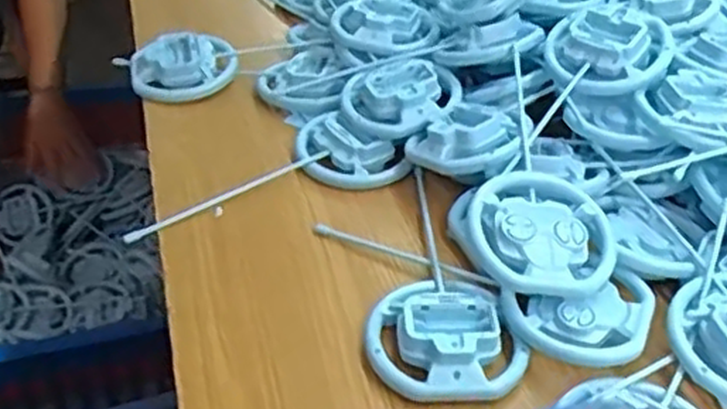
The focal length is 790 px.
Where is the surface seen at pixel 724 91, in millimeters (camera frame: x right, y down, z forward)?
(304, -95, 639)

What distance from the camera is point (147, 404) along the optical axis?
0.897 m

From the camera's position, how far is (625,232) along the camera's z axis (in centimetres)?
58.6

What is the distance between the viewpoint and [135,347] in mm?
1050

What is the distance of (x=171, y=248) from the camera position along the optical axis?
600 mm

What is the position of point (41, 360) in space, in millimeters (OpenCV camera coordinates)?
(-378, 182, 982)

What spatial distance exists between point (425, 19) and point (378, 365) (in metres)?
0.412

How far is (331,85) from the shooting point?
766 millimetres

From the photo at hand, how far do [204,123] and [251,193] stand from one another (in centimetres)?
19.0

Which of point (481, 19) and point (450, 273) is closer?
point (450, 273)

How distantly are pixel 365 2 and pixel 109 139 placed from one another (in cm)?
90.0

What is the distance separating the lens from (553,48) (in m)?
0.682

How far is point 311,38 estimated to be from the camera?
0.845m

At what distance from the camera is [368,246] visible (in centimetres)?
60.5

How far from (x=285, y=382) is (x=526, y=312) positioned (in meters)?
0.166

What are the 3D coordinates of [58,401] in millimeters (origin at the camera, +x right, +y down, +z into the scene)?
(-384, 247, 1055)

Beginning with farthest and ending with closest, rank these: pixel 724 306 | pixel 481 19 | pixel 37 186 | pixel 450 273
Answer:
pixel 37 186, pixel 481 19, pixel 450 273, pixel 724 306

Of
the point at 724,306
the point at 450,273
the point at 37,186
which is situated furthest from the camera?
the point at 37,186

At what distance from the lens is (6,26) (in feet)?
5.346

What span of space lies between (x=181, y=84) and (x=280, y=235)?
9.48 inches

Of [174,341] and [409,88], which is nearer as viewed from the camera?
[174,341]

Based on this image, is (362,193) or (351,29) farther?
(351,29)

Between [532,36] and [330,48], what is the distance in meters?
0.216
